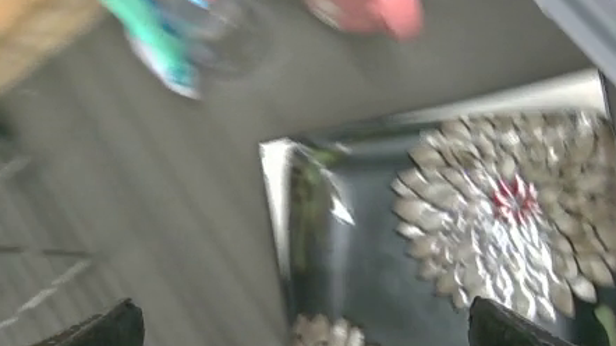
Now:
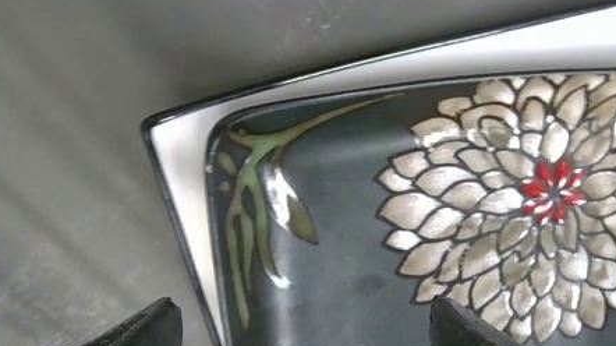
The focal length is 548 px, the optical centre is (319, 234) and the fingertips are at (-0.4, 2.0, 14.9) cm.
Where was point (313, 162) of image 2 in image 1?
[349, 171]
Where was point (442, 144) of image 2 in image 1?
[428, 163]
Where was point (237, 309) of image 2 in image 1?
[296, 260]
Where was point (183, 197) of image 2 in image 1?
[275, 189]
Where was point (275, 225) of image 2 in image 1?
[324, 211]
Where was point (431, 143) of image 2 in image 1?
[421, 162]
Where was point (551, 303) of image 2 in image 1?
[525, 289]
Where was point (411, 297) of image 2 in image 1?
[416, 273]
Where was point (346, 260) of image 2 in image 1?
[369, 241]
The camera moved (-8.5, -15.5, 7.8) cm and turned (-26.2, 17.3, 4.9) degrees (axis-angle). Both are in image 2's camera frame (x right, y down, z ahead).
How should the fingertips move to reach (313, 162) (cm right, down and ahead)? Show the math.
Match in image 1: (349, 171)
Lens distortion: small
Corrected for the turn = (349, 171) rotated by (26.2, -17.3, -4.9) degrees = (148, -123)
Shift in y = -123 - 162 = -285 px
Pixels from centre = -123 - 234 = -357 px
Depth = (focal length * move down - pixels from centre * move ahead) / shift = (548 * (-15.5) - (-357) * 7.8) / (-285) = (-8494 - (-2784.6)) / (-285) = -5709.4 / (-285) = 20.0 cm
Right of the camera = (x - centre x) * depth / focal length = (313 - 319) * 20.0 / 548 = -0.2 cm
Down from the camera = (y - centre y) * depth / focal length = (162 - 234) * 20.0 / 548 = -2.6 cm
Offset = (right, down, depth) - fingertips = (-0.2, -2.6, 20.0) - (-0.4, 2.0, 14.9) = (0.2, -4.6, 5.1) cm
Between the fingers? no
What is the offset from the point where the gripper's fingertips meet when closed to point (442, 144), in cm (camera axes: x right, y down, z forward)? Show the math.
Match in image 1: (428, 163)
Lens distortion: small
Corrected for the turn = (428, 163) rotated by (26.2, -17.3, -4.9) degrees = (243, -132)
Shift in y = -132 - 144 = -276 px
Pixels from centre = -132 - 234 = -366 px
Depth = (focal length * move down - pixels from centre * move ahead) / shift = (548 * (-15.5) - (-366) * 7.8) / (-276) = (-8494 - (-2854.8)) / (-276) = -5639.2 / (-276) = 20.4 cm
Right of the camera = (x - centre x) * depth / focal length = (442 - 319) * 20.4 / 548 = 4.6 cm
Down from the camera = (y - centre y) * depth / focal length = (144 - 234) * 20.4 / 548 = -3.4 cm
Offset = (right, down, depth) - fingertips = (4.6, -3.4, 20.4) - (-0.4, 2.0, 14.9) = (5.0, -5.4, 5.5) cm
Between the fingers? no
